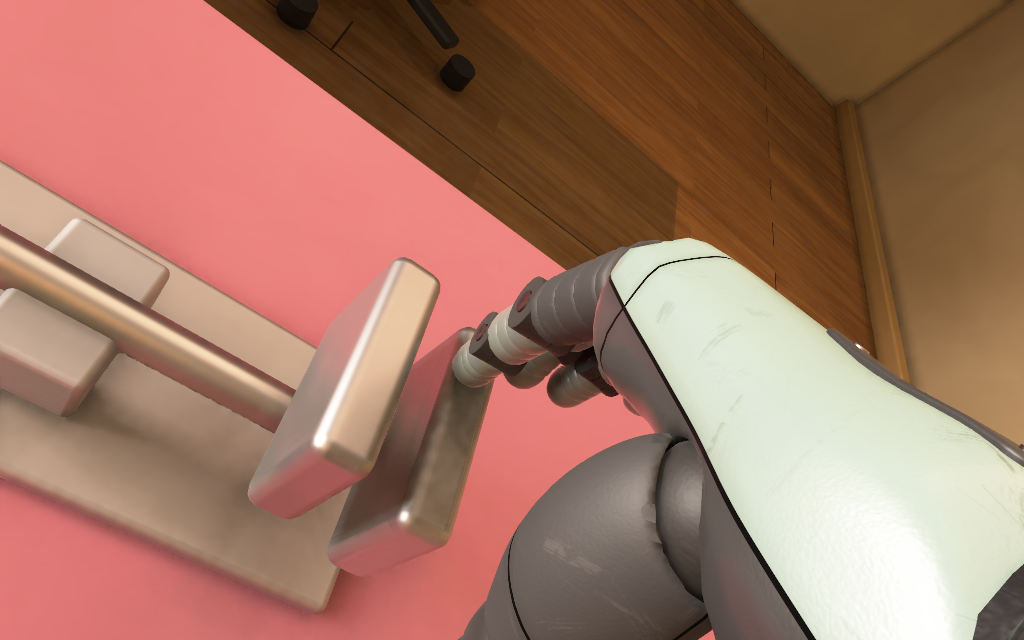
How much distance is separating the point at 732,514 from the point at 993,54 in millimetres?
3804

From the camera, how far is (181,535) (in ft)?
0.72

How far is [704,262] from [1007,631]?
7.6 cm

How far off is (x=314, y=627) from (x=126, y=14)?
0.26 metres

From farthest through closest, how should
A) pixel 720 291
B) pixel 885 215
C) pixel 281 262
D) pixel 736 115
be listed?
pixel 885 215 → pixel 736 115 → pixel 281 262 → pixel 720 291

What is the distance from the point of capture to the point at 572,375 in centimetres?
22.5

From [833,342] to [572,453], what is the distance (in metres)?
0.25

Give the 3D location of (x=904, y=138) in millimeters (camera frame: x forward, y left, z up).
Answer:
(3228, -1783, 824)

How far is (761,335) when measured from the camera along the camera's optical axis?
0.339ft

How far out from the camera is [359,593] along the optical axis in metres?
0.25

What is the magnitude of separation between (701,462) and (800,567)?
2.2 centimetres

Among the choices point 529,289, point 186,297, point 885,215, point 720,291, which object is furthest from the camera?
point 885,215

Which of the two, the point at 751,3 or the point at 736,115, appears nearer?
the point at 736,115

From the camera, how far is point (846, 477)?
0.08 m

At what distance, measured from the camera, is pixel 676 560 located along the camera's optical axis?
94 mm

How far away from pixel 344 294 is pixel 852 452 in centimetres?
25.3

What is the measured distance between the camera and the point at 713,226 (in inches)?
88.67

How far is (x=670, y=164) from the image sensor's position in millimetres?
2256

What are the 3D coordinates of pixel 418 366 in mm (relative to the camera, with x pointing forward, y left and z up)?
(250, 33, -16)

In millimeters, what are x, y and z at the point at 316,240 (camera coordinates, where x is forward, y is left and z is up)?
(308, 85, 34)

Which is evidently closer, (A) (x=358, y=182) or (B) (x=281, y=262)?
(B) (x=281, y=262)

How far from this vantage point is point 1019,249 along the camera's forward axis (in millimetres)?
2445

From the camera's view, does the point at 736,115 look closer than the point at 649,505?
No
